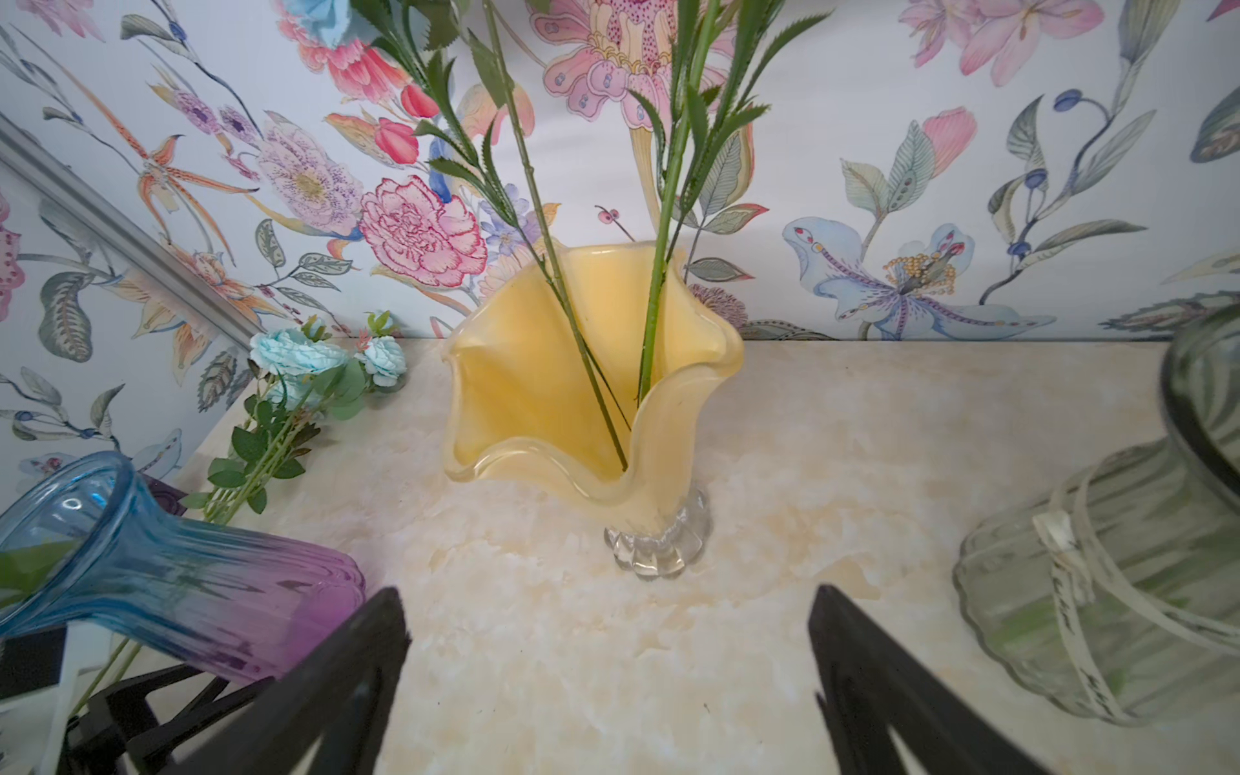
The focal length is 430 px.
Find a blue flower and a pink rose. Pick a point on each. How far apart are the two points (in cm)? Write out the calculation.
Blue flower: pixel (286, 353), depth ≈ 52.6 cm
Pink rose: pixel (423, 237), depth ≈ 46.4 cm
Difference across the image ≈ 22.4 cm
Depth difference = 52.6 - 46.4 = 6.2 cm
Distance = √(difference across the image² + depth difference²) = √(22.4² + 6.2²) = 23.2 cm
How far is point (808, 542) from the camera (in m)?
0.334
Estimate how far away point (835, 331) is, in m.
0.437
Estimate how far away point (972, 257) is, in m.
0.347
